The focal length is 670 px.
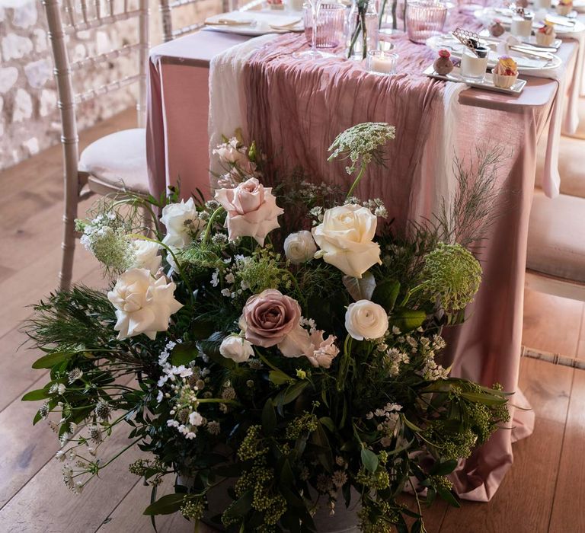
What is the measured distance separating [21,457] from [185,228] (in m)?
0.77

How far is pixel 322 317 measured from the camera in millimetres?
1157

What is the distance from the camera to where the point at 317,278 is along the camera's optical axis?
1.20 metres

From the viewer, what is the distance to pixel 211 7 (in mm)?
4285

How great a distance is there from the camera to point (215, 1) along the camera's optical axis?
4.33 meters

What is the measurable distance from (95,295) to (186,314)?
19cm

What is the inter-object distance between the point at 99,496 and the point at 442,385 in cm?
82

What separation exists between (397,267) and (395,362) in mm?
222

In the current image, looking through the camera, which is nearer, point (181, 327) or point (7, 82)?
point (181, 327)

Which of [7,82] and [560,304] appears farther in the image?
[7,82]

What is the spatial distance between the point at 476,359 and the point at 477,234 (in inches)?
13.6

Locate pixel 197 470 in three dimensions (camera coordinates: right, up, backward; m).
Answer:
(-0.16, -0.35, -1.16)

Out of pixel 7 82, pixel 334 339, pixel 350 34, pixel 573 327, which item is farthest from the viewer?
pixel 7 82

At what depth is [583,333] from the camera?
2098 millimetres

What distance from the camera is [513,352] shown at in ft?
4.73

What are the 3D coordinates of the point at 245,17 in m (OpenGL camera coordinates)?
(-0.13, 0.68, -1.84)

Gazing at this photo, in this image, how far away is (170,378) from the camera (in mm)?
1150

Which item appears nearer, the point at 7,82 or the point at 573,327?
the point at 573,327

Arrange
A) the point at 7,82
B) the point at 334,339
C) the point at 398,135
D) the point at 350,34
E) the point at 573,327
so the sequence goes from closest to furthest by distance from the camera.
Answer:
1. the point at 334,339
2. the point at 398,135
3. the point at 350,34
4. the point at 573,327
5. the point at 7,82

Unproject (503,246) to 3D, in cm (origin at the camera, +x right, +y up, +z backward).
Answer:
(43, 4, -139)

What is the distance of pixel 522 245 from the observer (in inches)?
53.7

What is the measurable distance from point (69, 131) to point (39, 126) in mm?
1581

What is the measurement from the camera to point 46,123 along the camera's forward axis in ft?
10.7
